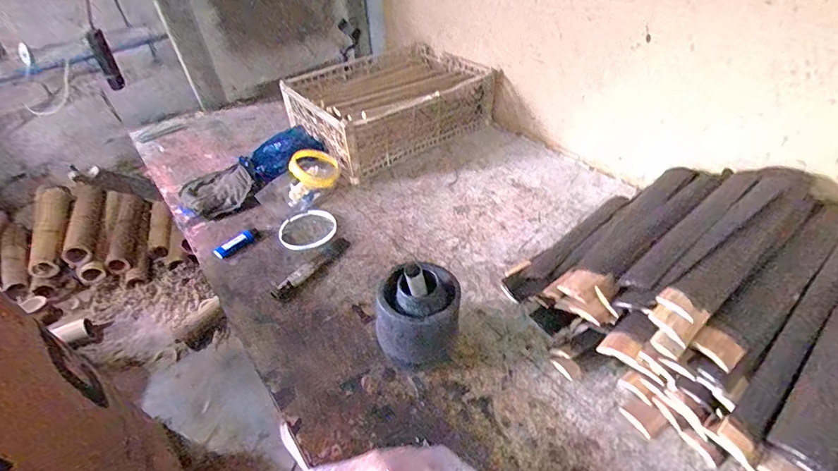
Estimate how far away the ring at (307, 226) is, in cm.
76.3
